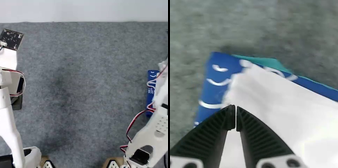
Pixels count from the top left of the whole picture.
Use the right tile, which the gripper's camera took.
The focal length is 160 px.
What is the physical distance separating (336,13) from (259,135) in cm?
17.7

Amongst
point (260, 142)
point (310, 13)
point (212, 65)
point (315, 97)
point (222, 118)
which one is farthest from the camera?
point (310, 13)

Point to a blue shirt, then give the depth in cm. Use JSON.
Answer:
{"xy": [213, 91], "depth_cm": 15.0}

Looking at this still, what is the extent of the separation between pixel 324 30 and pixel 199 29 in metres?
0.144

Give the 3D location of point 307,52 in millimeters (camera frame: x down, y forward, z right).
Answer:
(-39, 194, 64)

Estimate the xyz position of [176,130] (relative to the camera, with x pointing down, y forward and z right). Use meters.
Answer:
(0.054, 0.181, -0.091)

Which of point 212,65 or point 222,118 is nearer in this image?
point 222,118

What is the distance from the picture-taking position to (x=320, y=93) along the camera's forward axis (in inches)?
6.68

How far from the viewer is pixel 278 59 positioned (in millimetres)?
189

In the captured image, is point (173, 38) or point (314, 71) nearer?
point (173, 38)

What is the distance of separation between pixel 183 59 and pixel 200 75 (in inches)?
0.97

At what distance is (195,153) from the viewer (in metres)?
0.079

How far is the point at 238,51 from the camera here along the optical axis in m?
0.178

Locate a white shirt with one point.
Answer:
(288, 116)

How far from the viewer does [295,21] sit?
0.184 m

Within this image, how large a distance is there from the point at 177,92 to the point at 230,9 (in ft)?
0.354

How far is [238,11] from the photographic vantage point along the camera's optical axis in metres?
0.170

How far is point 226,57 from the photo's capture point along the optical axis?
147 millimetres

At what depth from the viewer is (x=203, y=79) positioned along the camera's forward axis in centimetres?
17.6
